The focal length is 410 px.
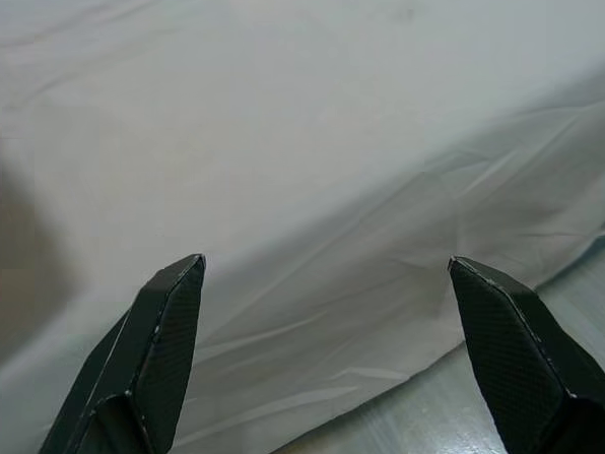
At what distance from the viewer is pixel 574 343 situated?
7.7cm

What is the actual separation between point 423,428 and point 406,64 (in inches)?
19.48

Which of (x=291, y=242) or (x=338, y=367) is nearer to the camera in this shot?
(x=291, y=242)

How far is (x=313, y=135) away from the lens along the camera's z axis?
310 mm

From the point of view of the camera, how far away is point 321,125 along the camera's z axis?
0.315m

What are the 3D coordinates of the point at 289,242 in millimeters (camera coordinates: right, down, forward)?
(-9, 10, 285)

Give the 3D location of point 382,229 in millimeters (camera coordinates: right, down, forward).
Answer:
(60, 1, 311)

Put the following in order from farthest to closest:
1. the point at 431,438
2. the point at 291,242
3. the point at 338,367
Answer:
the point at 431,438
the point at 338,367
the point at 291,242

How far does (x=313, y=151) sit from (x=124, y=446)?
25.3 centimetres

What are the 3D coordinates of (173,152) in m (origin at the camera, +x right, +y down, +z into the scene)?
(-0.102, -0.058, 0.320)

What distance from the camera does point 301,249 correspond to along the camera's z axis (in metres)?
0.290

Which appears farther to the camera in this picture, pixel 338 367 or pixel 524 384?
pixel 338 367

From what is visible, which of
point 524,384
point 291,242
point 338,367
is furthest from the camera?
point 338,367

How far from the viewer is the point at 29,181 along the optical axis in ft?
1.061

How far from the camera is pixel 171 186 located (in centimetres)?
30.0

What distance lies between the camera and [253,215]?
11.13 inches

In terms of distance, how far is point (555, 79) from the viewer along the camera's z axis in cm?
32.6

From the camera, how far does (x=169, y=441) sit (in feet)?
0.283

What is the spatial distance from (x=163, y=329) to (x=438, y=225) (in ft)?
0.947

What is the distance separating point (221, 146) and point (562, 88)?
0.276 m

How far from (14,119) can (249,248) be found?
11.36 inches

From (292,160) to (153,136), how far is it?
125 millimetres

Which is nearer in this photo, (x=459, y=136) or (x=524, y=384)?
(x=524, y=384)
